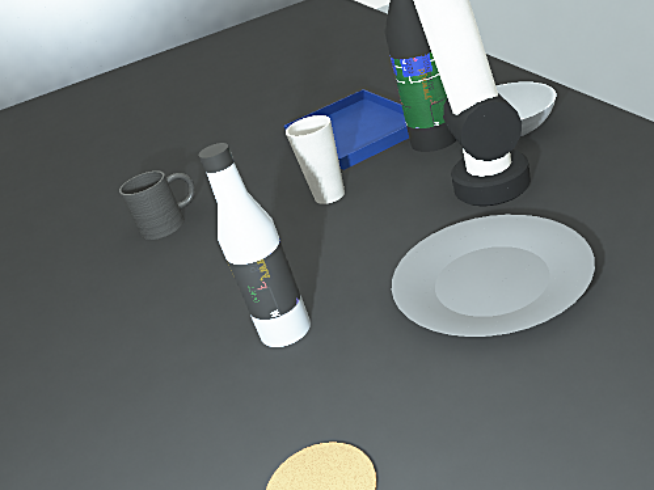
**What depth does the camera see the tray near (363, 126) at? No need to be exact.**
Its depth is about 48 inches.

**Distance, the bottle near (254, 253) to the tray near (363, 126)? No need to be exact.**
approx 22 inches

**Which is nearer to the camera, would you say: the bottle near (254, 253) or the mug near (155, 203)?**
Pretty sure it's the bottle.

**At what distance from the camera does the spot at pixel (295, 132) appear? No need to be exact.**
The spot at pixel (295, 132) sits about 40 inches away.

**What is the distance between the camera and the spot at pixel (461, 322)? No need to be exact.**
28 inches.

**What's the depth to the spot at pixel (177, 21)? No need to be exact.**
I'd say 82 inches.

**Estimate the distance from the camera to the spot at pixel (433, 80). No need to be exact.**
40 inches or so.

**What's the straight distance from the spot at pixel (295, 132) over to the mug near (155, 203)? No need to be exact.**
It's about 9 inches.

